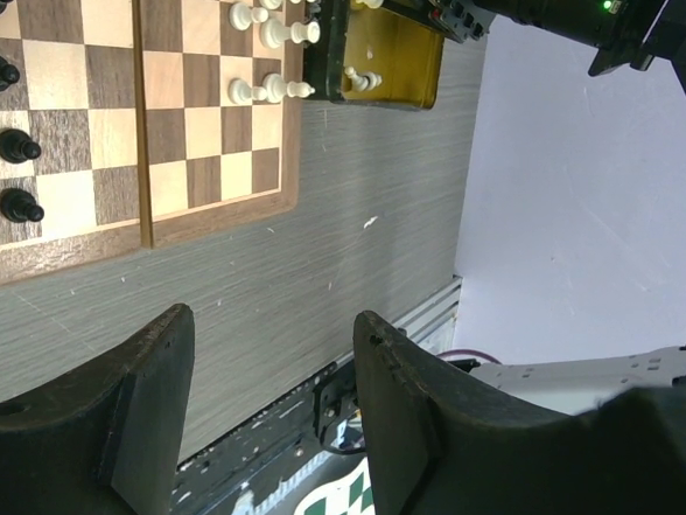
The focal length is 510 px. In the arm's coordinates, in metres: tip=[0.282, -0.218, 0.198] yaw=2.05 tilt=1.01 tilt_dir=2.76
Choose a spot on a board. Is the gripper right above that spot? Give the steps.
Board: pixel (223, 145)
Spot straight below the gripper: (25, 231)
Error right in the image ≈ 0.130 m
Error up in the image ≈ 0.034 m
Image right, in the arm's axes = (cos(yaw), sin(yaw)) = (cos(2.05), sin(2.05)) = (-0.461, 0.887)
Image up, in the arm's axes = (-sin(yaw), cos(yaw)) = (-0.887, -0.461)
Move = error right · image right + error up · image up = 0.130 · (-0.461, 0.887) + 0.034 · (-0.887, -0.461) = (-0.090, 0.100) m
Goal = tip + move = (0.282, -0.218) + (-0.090, 0.100) = (0.192, -0.118) m
Distance to move = √((-0.090)² + 0.100²) = 0.135 m
Lined up (within 0.02 m)? 0.135 ≥ 0.02, so no
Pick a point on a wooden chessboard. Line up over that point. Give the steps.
Wooden chessboard: pixel (68, 30)
Spot straight below the gripper: (25, 231)
Error right in the image ≈ 0.029 m
Error up in the image ≈ 0.093 m
Image right, in the arm's axes = (cos(yaw), sin(yaw)) = (cos(2.05), sin(2.05)) = (-0.461, 0.887)
Image up, in the arm's axes = (-sin(yaw), cos(yaw)) = (-0.887, -0.461)
Move = error right · image right + error up · image up = 0.029 · (-0.461, 0.887) + 0.093 · (-0.887, -0.461) = (-0.096, -0.017) m
Goal = tip + move = (0.282, -0.218) + (-0.096, -0.017) = (0.186, -0.235) m
Distance to move = √((-0.096)² + (-0.017)²) = 0.097 m
Already lined up (within 0.02 m)? 0.097 ≥ 0.02, so no
